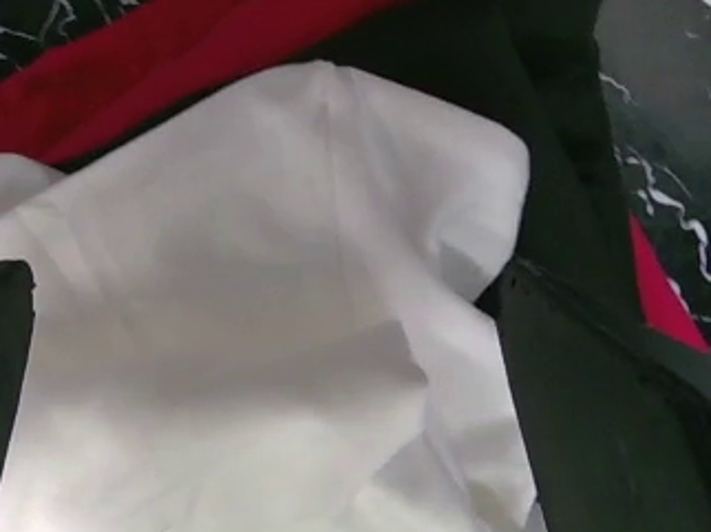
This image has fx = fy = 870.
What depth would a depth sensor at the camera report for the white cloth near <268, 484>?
~17.6 cm

